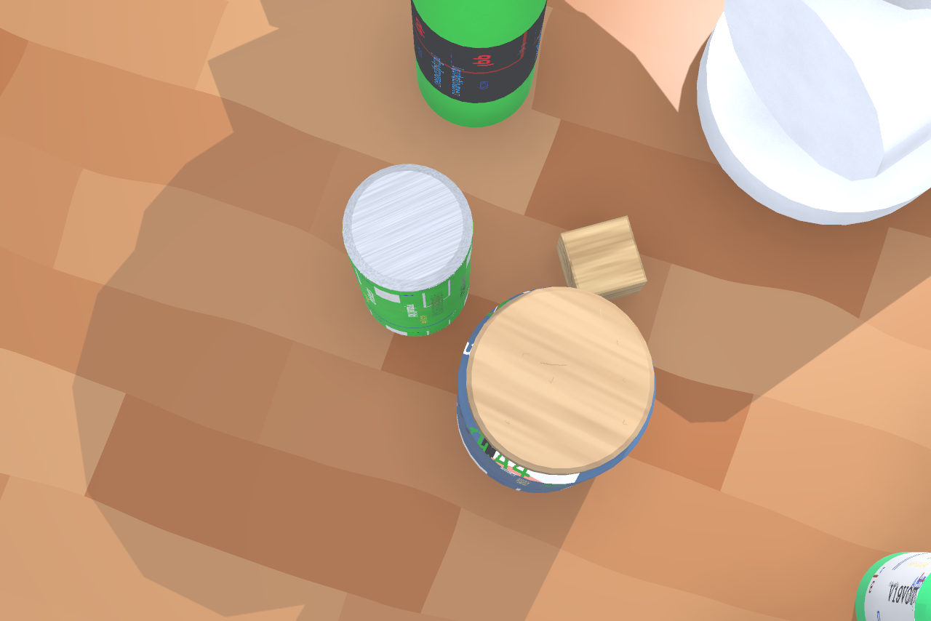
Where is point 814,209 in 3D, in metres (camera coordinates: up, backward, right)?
(0.049, -0.660, 0.169)

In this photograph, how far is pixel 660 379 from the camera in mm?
674

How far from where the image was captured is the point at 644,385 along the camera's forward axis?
528 mm

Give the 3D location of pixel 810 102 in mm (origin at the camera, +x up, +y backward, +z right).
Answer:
(88, -579, 147)

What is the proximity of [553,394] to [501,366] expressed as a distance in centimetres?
2.3

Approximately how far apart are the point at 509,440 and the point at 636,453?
16.0cm

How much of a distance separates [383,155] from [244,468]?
0.171 m

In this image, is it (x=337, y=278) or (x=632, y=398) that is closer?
(x=632, y=398)

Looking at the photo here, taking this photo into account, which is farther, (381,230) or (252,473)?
(252,473)

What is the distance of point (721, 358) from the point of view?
2.219 feet

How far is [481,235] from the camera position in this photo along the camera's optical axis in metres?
0.685

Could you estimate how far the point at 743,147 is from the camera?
0.658 m

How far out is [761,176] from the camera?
2.159 ft

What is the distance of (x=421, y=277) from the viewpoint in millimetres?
545

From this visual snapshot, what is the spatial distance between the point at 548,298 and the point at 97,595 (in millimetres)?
280

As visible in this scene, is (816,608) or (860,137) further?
(816,608)

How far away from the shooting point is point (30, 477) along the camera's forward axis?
66.3 centimetres
